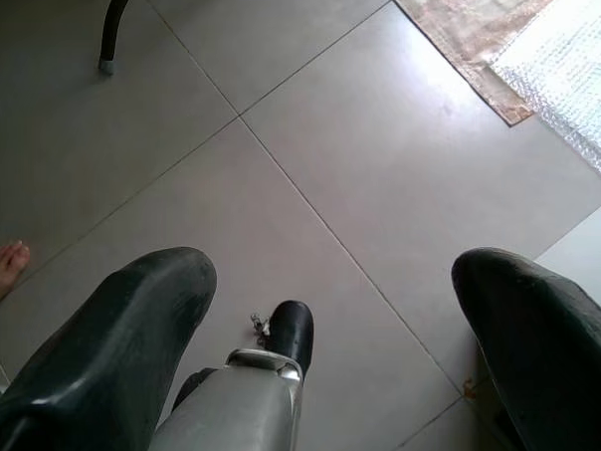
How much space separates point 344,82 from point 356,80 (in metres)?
0.02

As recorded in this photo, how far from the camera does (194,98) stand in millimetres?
730

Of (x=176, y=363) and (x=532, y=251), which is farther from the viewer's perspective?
(x=532, y=251)

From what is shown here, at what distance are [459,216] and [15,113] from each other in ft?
2.94

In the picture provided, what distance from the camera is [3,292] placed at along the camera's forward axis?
67.7 cm

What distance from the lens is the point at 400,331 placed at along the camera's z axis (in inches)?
24.81

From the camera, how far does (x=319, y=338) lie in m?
0.64

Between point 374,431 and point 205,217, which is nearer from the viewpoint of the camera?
point 374,431

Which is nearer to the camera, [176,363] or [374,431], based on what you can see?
[176,363]

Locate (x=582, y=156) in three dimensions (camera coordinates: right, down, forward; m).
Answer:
(0.448, -0.109, 0.633)

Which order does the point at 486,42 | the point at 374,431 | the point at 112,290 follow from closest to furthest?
1. the point at 112,290
2. the point at 374,431
3. the point at 486,42

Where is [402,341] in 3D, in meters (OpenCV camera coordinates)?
(0.159, 0.182, 0.627)

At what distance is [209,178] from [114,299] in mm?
653

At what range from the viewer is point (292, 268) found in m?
0.66

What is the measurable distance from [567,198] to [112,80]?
2.728 ft

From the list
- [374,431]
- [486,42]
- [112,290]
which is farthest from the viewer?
[486,42]

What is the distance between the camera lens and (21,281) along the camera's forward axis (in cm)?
70.6

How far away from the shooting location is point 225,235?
0.68 meters

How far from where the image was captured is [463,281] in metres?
0.10

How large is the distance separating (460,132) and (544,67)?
6.95 inches

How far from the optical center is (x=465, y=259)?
100 mm

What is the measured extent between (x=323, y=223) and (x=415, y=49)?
0.35 meters

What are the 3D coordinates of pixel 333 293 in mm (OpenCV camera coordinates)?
(54, 109, 648)
